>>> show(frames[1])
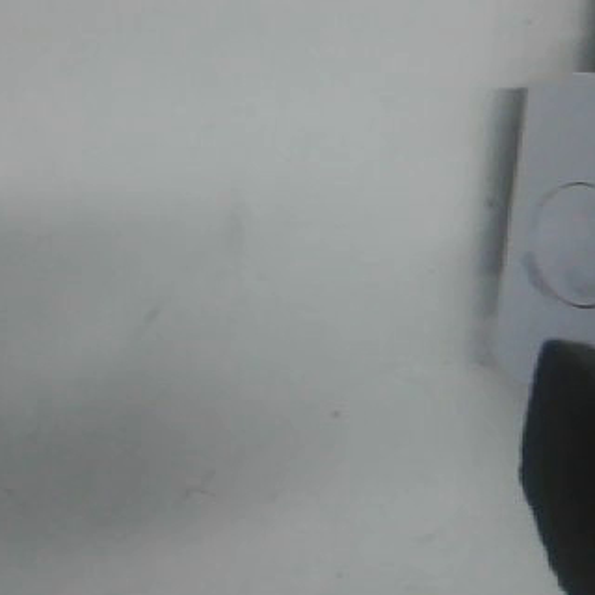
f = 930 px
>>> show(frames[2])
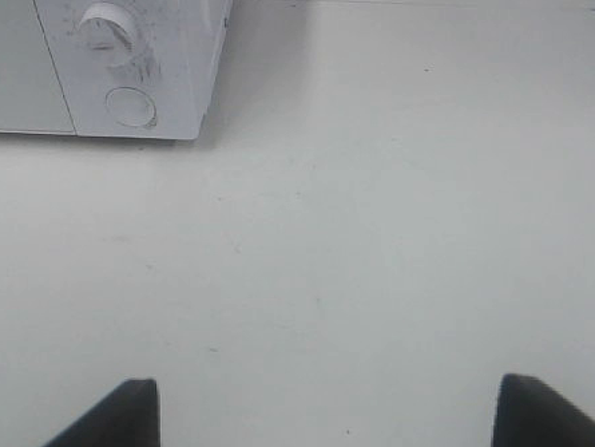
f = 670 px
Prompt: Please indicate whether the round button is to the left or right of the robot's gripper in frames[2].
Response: Left

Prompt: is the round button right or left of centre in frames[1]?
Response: Right

